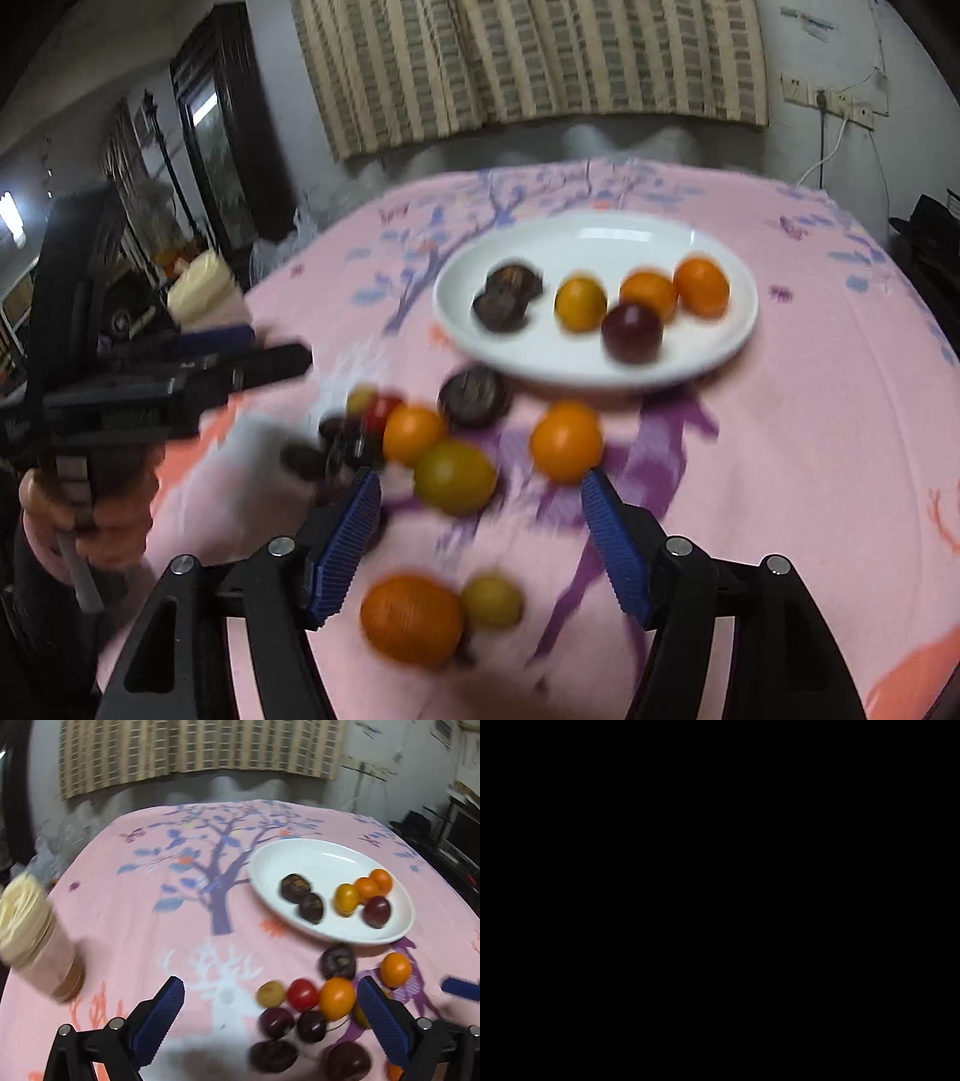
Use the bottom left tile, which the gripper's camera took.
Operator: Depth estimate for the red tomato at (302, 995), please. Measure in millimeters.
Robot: ~174 mm
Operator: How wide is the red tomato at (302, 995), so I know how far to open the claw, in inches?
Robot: ~1.1 in
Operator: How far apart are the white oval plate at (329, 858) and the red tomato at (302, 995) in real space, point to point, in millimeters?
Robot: ~288 mm
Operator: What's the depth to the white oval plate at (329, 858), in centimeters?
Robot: ~38.2 cm
